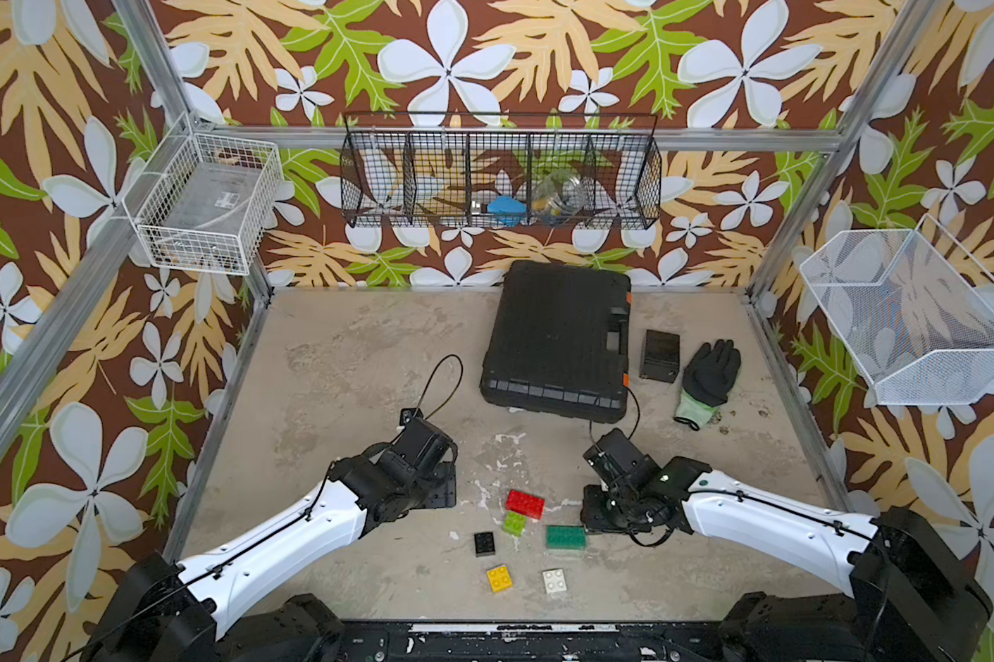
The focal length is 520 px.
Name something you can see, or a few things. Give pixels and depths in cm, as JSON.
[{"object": "red lego brick", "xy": [527, 505], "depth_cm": 88.4}, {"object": "blue object in basket", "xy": [507, 209], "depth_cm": 96.2}, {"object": "yellow lego brick", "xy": [499, 577], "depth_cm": 81.4}, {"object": "white mesh basket", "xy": [917, 314], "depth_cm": 80.3}, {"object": "white wire basket", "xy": [205, 202], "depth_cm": 86.7}, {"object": "black work glove", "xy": [708, 377], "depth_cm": 105.5}]
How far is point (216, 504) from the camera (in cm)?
90.8
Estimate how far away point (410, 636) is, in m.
0.777
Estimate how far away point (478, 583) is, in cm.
82.5
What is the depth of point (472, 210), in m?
0.958
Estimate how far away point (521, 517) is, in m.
0.871
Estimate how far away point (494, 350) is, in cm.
104.9
